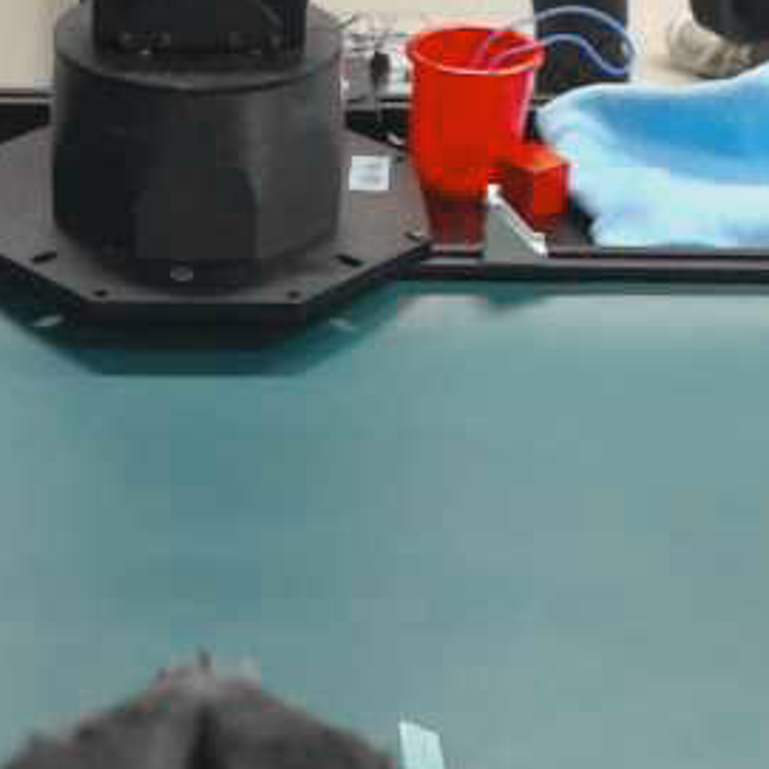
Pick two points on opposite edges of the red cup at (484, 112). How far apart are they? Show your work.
True size ≈ 5.1 cm
Opposite edges: (410, 112), (526, 112)
Size in the image = 526 - 410 = 116 px
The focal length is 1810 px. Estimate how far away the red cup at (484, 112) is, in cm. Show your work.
Depth = focal length * true size / size in the image = 1810 * 5.1 / 116 = 79.6 cm
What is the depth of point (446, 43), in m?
0.842
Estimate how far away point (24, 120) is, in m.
0.895
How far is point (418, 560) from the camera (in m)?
0.610
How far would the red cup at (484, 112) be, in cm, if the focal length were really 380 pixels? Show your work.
Depth = focal length * true size / size in the image = 380 * 5.1 / 116 = 16.7 cm
